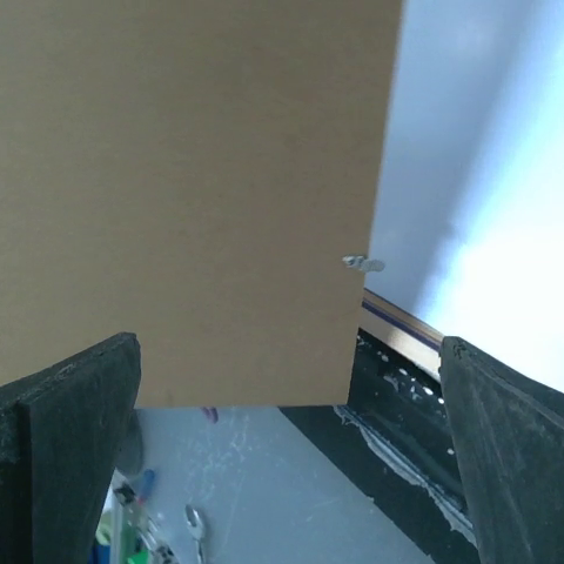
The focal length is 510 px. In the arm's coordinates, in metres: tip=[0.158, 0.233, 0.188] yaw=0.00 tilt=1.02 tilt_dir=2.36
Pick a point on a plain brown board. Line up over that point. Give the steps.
Plain brown board: at (95, 179)
Spot straight below the gripper: (558, 264)
Error right in the picture ≈ -0.140 m
Error up in the picture ≈ 0.044 m
Picture right, in the arm's axes = (cos(yaw), sin(yaw)) = (cos(0.00), sin(0.00)) = (1.000, 0.000)
Picture up, in the arm's axes = (-sin(yaw), cos(yaw)) = (0.000, 1.000)
Move = error right × picture right + error up × picture up = -0.140 × (1.000, 0.000) + 0.044 × (0.000, 1.000) = (-0.140, 0.044) m
Goal = tip + move = (0.158, 0.233) + (-0.140, 0.044) = (0.018, 0.277) m
Length of the move = √((-0.140)² + 0.044²) = 0.147 m
Lined up to begin with (within 0.02 m)? 0.147 ≥ 0.02, so no
